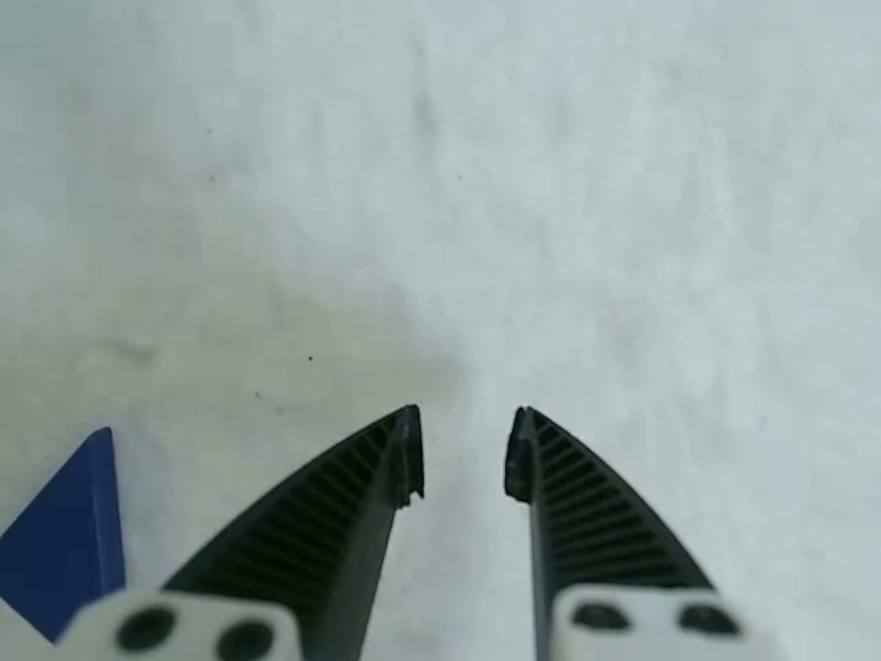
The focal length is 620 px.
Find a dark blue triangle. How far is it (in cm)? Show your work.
Location: (62, 529)
Endpoints: (36, 496), (124, 575)
Size in pixels = √((124 - 36)² + (575 - 496)²) = 118 px
Real size ≈ 2.7 cm
Distance = focal length · real size / size in pixels = 620 · 2.7 / 118 = 14.2 cm
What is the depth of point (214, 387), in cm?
14.8
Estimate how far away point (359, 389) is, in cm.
14.6
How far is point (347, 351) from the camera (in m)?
0.145
